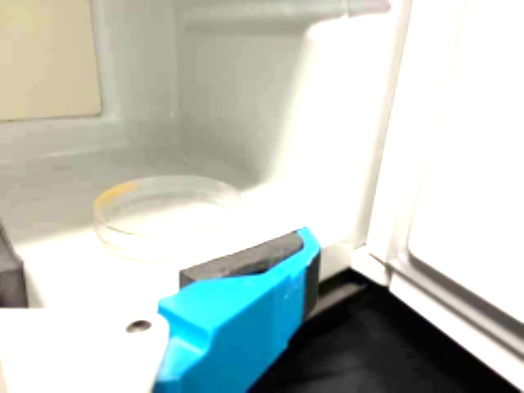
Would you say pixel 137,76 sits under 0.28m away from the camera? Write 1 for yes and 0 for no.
0
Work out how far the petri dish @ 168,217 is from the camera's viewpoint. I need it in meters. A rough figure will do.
roughly 0.27m
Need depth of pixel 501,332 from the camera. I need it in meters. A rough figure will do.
roughly 0.18m
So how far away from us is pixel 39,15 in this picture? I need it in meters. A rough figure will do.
roughly 0.32m
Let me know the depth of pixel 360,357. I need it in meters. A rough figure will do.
roughly 0.24m
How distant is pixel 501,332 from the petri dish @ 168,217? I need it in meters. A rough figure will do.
roughly 0.21m
